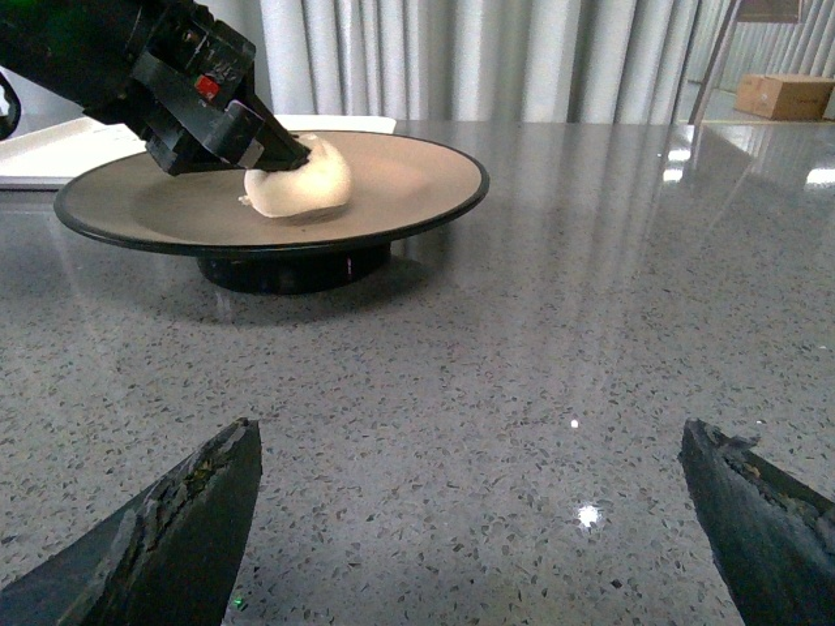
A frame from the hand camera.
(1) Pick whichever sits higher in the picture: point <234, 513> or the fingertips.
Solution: The fingertips
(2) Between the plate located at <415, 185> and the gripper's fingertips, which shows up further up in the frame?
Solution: The plate located at <415, 185>
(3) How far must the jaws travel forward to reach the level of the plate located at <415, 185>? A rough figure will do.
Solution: About 245mm
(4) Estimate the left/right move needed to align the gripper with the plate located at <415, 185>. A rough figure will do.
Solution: 10mm left
